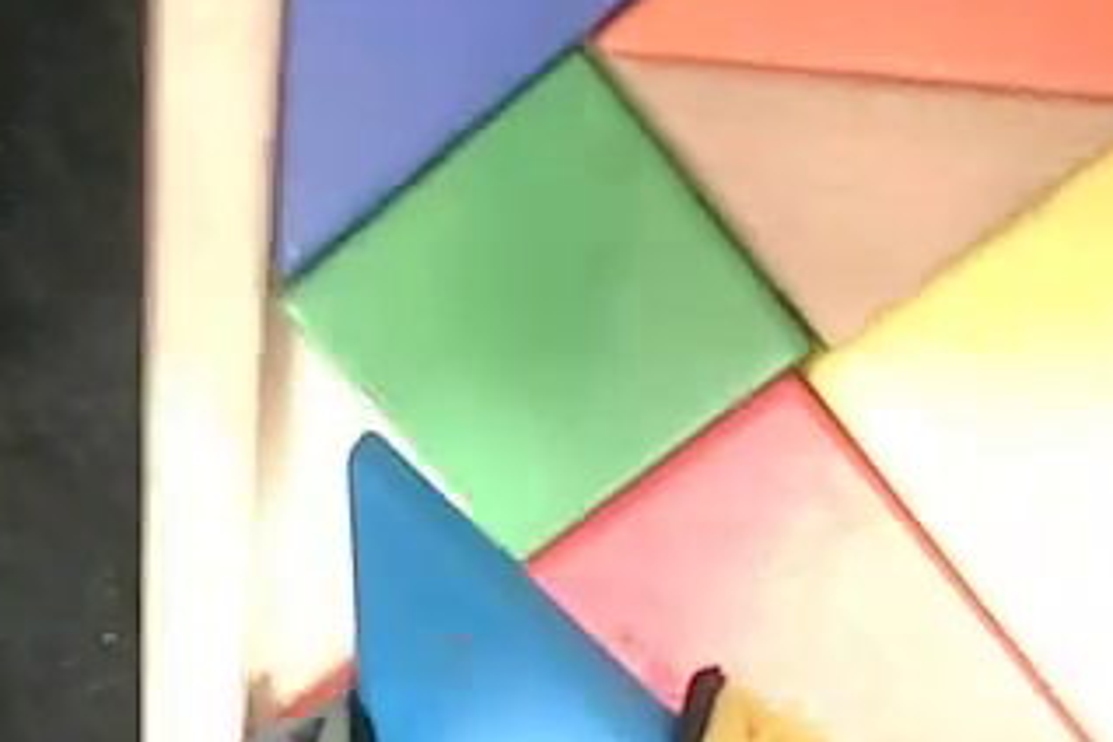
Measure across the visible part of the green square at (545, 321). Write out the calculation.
Real span ≈ 3.5 cm
Edge pixels: (429, 172), (653, 459)
Span in the image = √((653 - 429)² + (459 - 172)²) = 364 px
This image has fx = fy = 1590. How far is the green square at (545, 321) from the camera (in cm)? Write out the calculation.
Depth = focal length · real span / span in the image = 1590 · 3.5 / 364 = 15.3 cm
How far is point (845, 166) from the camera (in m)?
0.142
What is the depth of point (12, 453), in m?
0.160
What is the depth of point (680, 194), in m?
0.141
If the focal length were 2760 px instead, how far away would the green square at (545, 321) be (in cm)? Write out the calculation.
Depth = focal length · real span / span in the image = 2760 · 3.5 / 364 = 26.5 cm
